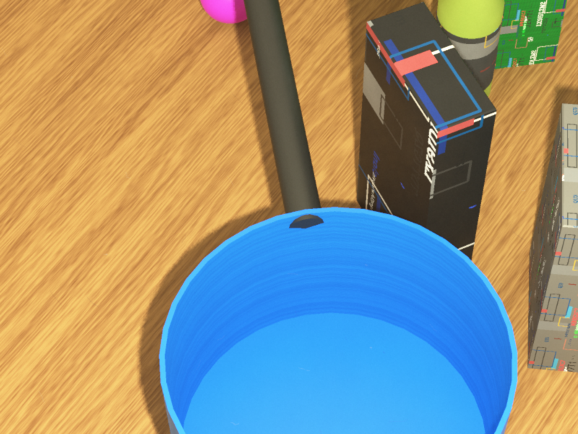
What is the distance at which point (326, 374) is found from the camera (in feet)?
3.359

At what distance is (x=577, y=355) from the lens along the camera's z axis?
1.011 meters

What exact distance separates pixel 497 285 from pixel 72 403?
287 mm

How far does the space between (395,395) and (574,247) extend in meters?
0.167

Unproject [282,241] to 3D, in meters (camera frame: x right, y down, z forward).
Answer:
(-0.004, 0.015, 0.976)

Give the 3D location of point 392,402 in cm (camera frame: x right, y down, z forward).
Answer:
(6.5, 11.6, 101.2)

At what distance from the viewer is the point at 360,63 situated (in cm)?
117.3

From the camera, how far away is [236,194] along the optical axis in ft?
3.633

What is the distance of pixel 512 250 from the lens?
1081mm

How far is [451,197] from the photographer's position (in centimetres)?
97.1

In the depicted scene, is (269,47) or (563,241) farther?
(269,47)

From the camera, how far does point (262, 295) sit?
1.012 meters

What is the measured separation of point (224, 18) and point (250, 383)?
0.292 meters

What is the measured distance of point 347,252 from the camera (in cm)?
99.3

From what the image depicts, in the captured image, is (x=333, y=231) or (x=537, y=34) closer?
(x=333, y=231)

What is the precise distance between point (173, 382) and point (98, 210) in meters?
0.194

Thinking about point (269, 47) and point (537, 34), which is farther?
point (537, 34)

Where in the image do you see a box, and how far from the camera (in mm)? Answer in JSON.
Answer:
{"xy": [423, 128], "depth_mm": 928}
